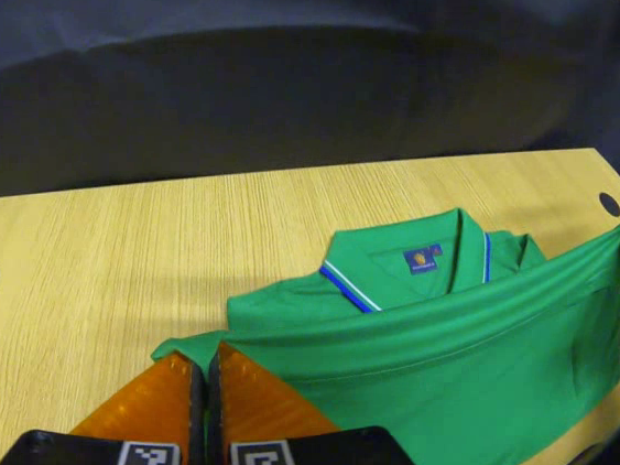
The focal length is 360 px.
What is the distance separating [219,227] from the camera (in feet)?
0.99

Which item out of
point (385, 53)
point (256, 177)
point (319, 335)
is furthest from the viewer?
point (256, 177)

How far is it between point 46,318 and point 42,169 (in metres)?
0.18

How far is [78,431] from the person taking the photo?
6.9cm

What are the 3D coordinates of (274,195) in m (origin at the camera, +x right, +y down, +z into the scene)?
(-0.033, -0.040, 0.335)

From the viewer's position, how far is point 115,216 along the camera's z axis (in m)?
0.30

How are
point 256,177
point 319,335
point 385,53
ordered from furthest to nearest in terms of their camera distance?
point 256,177 → point 385,53 → point 319,335

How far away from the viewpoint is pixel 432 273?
0.950ft

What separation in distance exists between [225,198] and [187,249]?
7.3 cm

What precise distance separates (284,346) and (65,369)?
0.16m

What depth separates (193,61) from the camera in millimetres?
237

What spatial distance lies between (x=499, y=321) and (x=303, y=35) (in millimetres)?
302

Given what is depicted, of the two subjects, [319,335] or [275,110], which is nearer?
[319,335]

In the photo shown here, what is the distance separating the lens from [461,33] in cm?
27.0

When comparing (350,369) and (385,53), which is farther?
(385,53)

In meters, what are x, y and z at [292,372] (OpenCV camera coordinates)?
(-0.006, 0.102, 0.212)

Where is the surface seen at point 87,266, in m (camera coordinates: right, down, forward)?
(-0.187, 0.037, 0.256)

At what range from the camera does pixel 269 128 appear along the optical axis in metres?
0.31

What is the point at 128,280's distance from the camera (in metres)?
0.25

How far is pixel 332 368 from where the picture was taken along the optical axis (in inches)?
8.68

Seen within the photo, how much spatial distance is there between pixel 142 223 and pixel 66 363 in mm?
160

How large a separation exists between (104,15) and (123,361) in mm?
294
